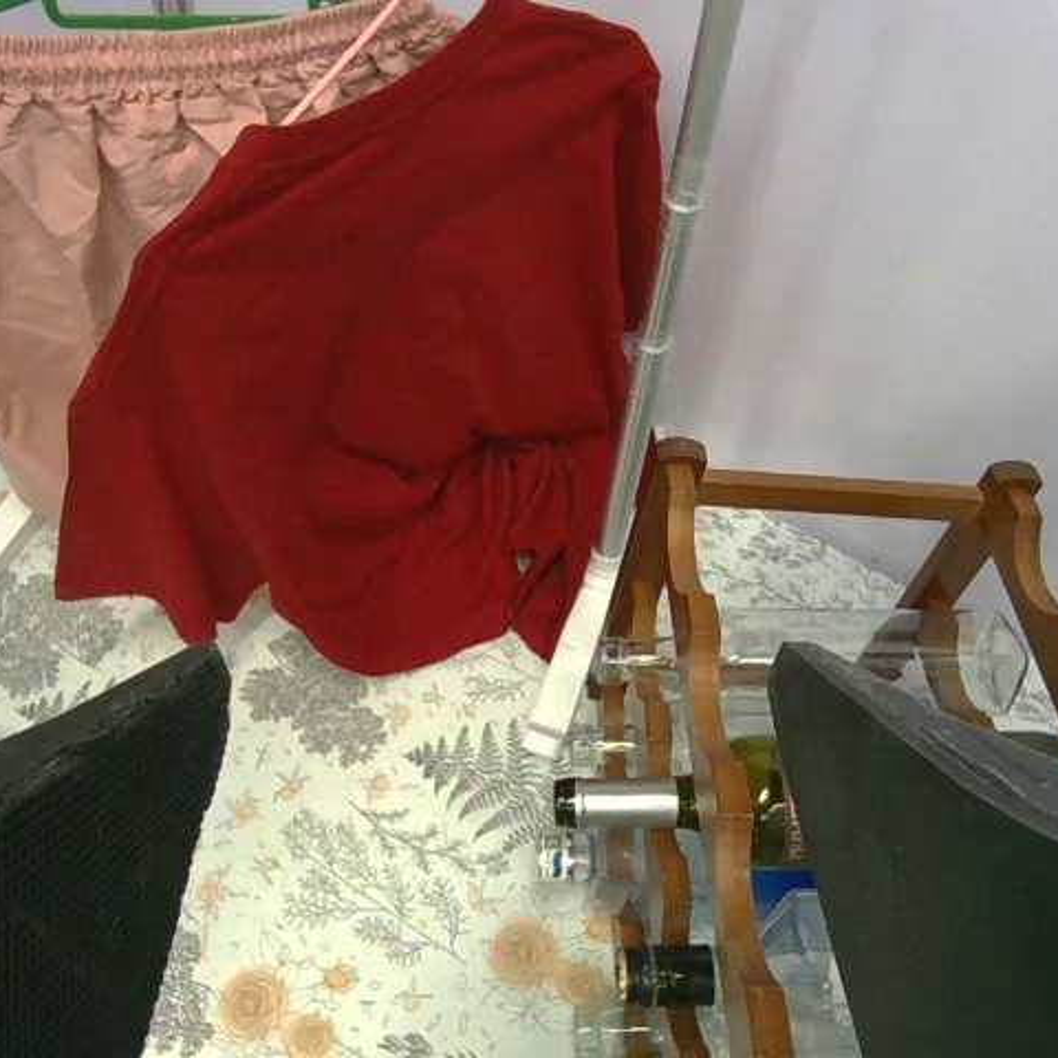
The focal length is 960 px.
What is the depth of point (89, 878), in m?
0.099
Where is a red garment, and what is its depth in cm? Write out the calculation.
Location: (347, 406)
Endpoints: (302, 628), (414, 70)
Size in pixels = √((414 - 302)² + (628 - 70)²) = 569 px
True size ≈ 36.5 cm
Depth = focal length · true size / size in pixels = 960 · 36.5 / 569 = 61.6 cm
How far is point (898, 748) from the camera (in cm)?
10.2
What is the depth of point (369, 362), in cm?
66.5
